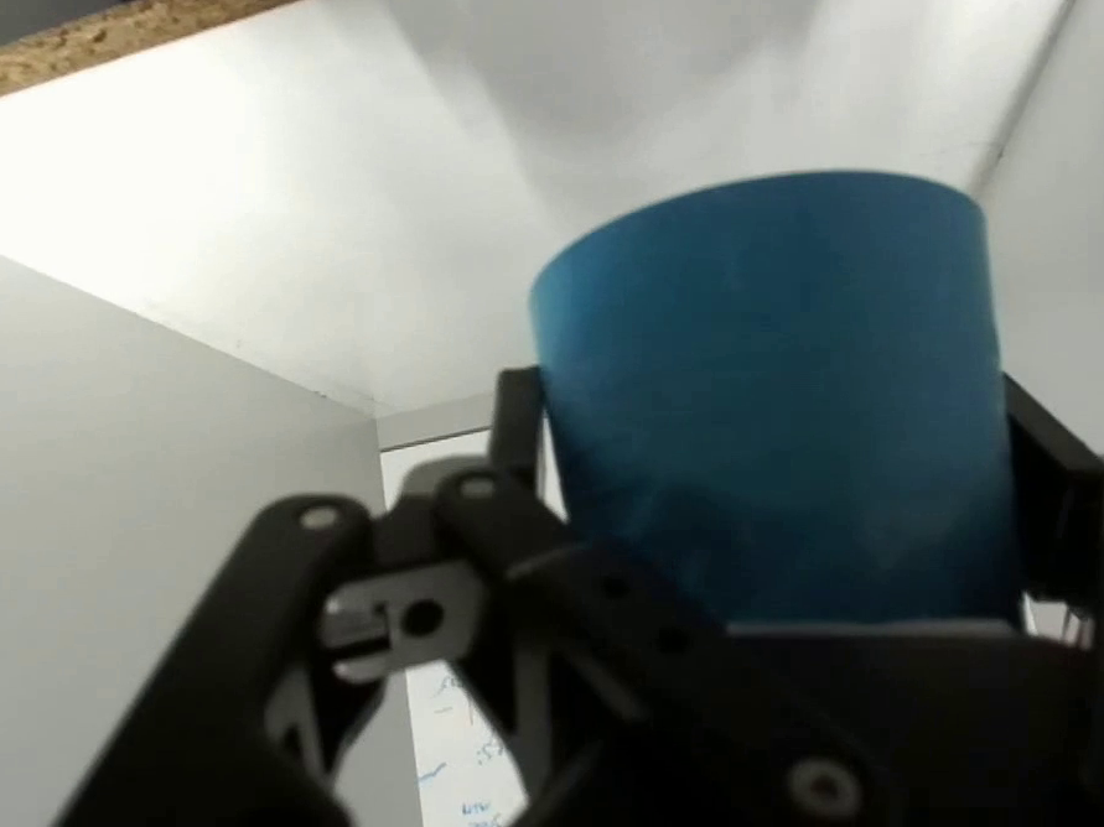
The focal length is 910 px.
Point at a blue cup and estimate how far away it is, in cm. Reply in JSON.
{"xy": [783, 344], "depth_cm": 12.0}
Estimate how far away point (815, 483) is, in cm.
11.8
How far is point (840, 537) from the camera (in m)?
0.117
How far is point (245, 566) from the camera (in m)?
0.102
